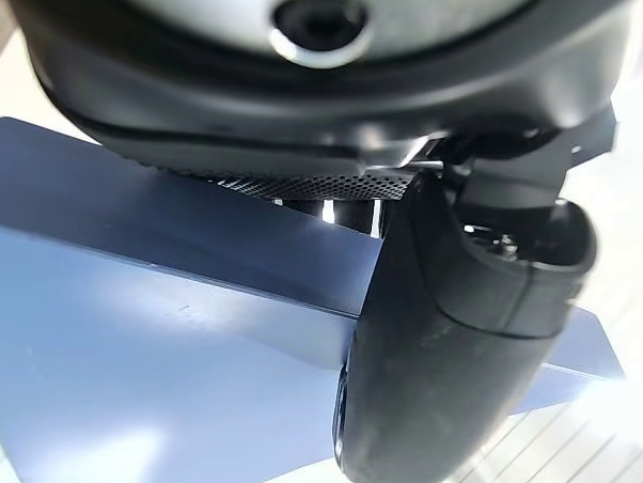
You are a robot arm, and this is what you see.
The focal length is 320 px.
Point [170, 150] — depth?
6.2 cm or so.
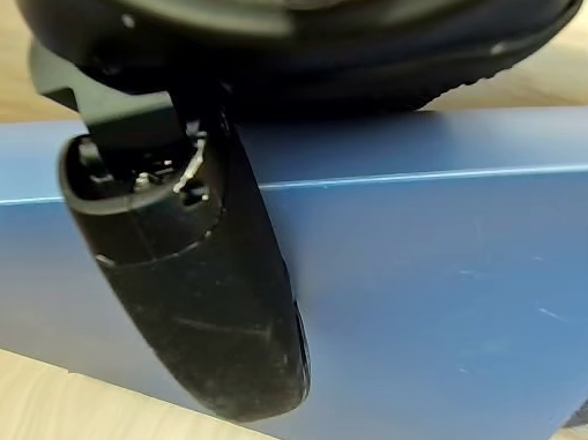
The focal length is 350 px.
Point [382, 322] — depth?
10.6 cm or so.
